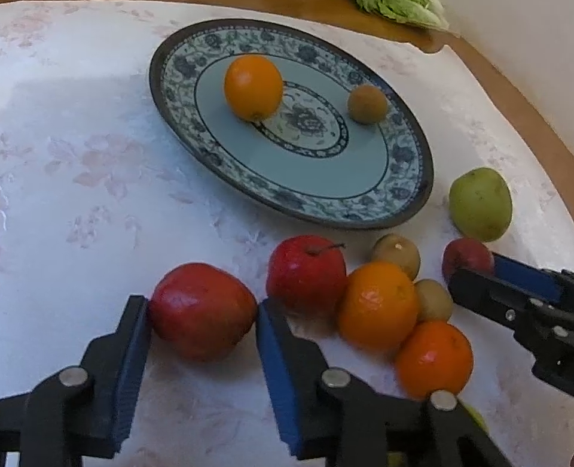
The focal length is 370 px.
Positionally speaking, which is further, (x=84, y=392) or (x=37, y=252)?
(x=37, y=252)

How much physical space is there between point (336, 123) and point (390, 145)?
0.04 meters

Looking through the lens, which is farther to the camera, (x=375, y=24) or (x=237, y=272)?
(x=375, y=24)

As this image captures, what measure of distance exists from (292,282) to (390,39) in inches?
15.08

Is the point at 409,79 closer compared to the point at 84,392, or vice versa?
the point at 84,392

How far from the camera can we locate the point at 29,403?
5.7cm

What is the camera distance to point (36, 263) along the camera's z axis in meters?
0.11

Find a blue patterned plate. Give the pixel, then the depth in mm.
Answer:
(412, 139), 231 mm

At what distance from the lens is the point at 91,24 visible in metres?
0.21

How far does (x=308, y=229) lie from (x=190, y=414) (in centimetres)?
9.8

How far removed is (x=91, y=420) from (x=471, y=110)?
400 millimetres

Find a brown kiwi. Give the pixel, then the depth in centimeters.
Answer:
[367,105], 21.9 centimeters

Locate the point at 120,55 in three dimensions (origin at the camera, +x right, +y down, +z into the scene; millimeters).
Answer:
(-101, -114, 195)

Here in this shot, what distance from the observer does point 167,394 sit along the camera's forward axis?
0.367ft

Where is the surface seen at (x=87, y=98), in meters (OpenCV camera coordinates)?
(-0.104, -0.073, 0.166)

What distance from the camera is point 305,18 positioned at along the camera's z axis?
33.6 cm

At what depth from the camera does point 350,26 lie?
36.9cm

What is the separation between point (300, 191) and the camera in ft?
0.58

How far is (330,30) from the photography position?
0.33 metres

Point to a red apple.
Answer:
(202,325)
